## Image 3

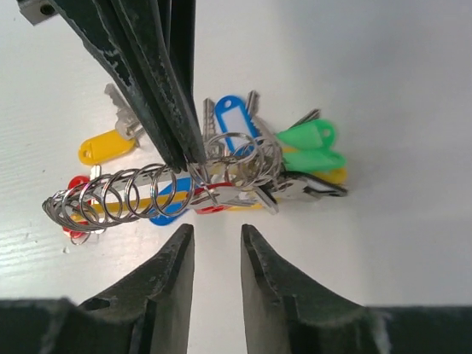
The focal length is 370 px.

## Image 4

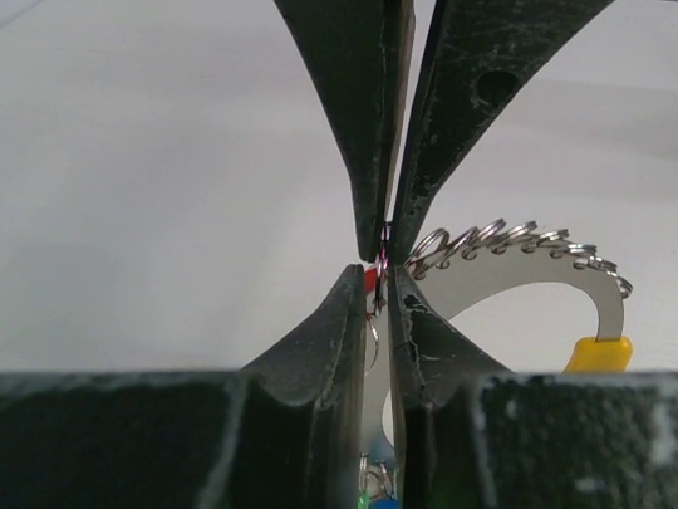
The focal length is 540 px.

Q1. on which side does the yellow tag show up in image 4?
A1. right

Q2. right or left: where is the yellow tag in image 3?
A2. left

